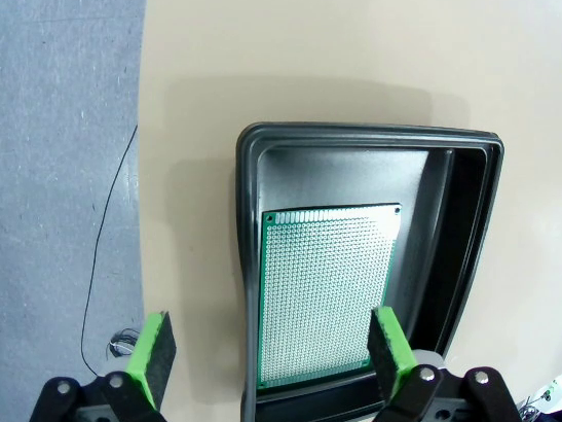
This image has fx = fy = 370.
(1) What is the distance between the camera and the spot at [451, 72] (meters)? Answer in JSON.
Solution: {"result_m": 0.184}
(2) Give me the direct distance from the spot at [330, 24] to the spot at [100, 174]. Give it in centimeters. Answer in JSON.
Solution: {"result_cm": 96.2}
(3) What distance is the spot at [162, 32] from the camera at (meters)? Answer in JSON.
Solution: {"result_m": 0.135}
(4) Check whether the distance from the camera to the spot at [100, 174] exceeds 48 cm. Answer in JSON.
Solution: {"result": true}
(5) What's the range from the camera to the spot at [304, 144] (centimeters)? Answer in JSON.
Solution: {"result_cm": 14.0}
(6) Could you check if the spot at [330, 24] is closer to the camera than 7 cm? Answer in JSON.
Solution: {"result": false}
